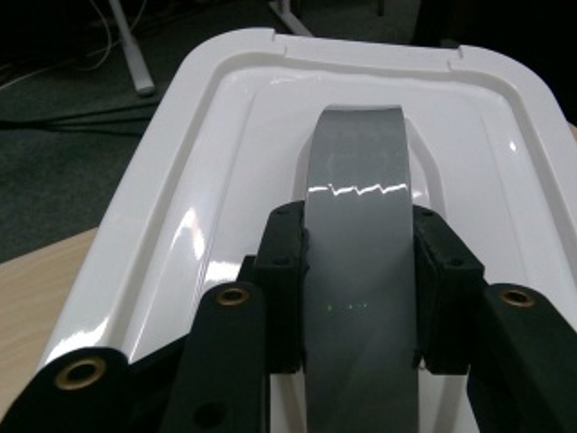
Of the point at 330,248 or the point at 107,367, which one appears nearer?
the point at 107,367

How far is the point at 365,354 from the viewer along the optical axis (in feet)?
0.29

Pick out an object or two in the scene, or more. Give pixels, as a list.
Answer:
- white lid [199,190]
- grey handle [357,163]

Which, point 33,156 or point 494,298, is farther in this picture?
point 33,156

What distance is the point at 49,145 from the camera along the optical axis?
144.8cm

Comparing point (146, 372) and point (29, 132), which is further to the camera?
point (29, 132)

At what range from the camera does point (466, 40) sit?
4.587ft

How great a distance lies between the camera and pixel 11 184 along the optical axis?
1335mm

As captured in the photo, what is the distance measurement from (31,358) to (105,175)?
44.40 inches

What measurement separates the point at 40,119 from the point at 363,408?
1.78 metres

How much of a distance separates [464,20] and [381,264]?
1583mm

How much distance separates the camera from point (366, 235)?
93 millimetres

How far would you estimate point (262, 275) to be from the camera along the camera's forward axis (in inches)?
3.03

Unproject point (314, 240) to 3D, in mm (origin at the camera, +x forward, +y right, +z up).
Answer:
(94, 6, -6)

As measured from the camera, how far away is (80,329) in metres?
0.12

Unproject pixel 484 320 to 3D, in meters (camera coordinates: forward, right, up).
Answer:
(0.068, 0.036, -0.019)

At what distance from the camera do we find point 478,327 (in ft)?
0.23

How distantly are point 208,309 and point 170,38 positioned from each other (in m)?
2.07
